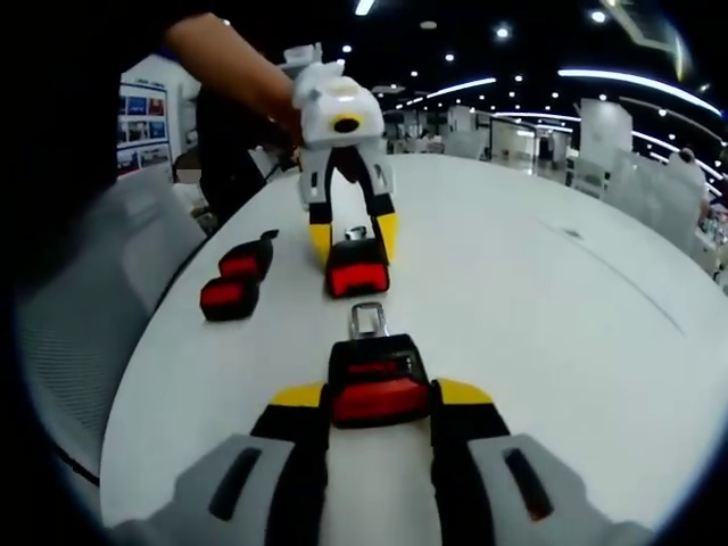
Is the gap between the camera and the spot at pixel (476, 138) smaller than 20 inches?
No
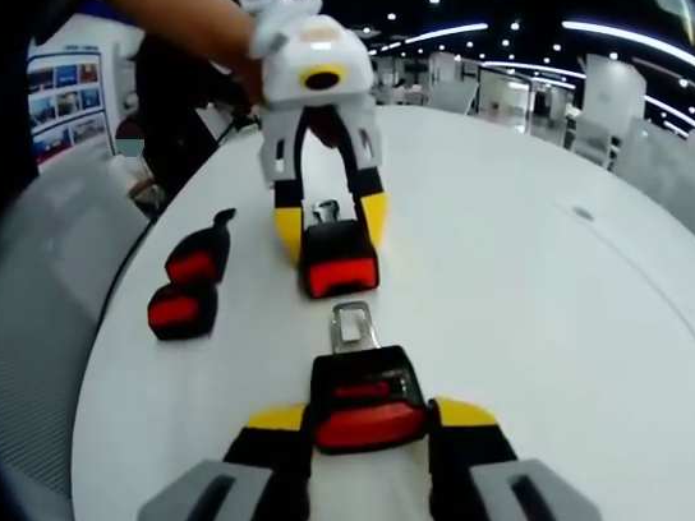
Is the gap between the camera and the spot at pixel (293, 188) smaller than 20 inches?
Yes
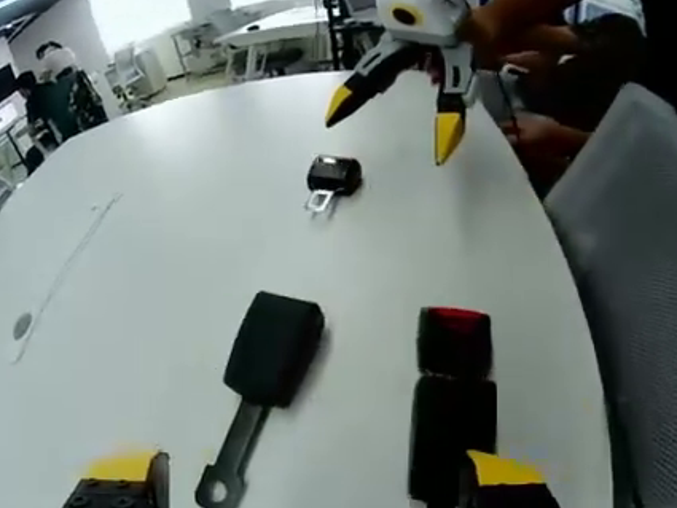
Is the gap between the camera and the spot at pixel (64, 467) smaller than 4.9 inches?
No
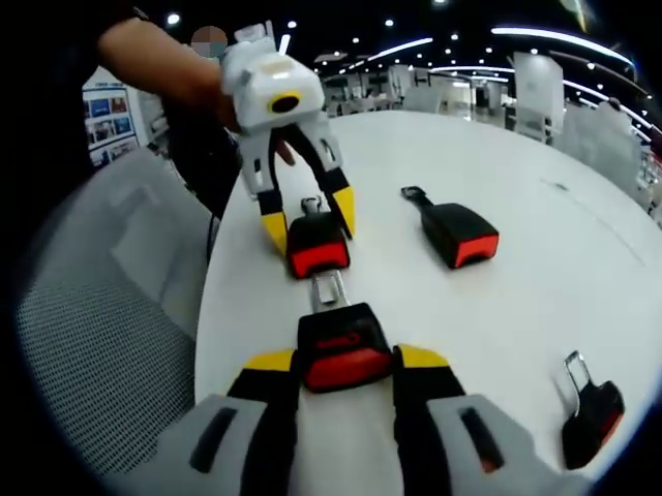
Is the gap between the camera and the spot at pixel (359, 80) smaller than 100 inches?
No
